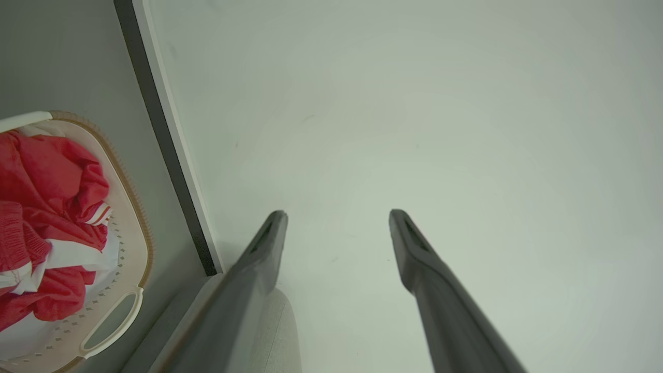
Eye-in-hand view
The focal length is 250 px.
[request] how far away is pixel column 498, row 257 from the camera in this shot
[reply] 69.4 centimeters or so.
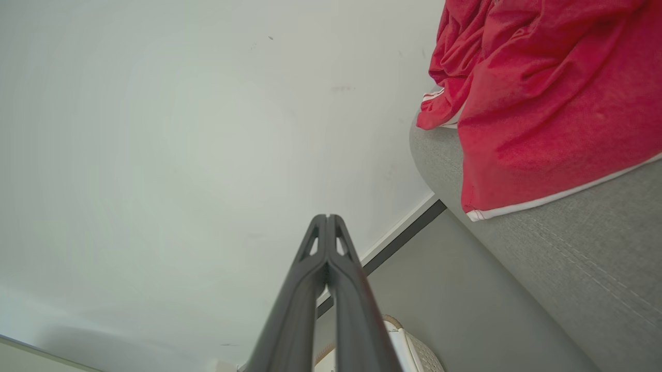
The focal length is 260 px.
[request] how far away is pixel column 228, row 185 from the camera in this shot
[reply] 61.4 centimeters or so.
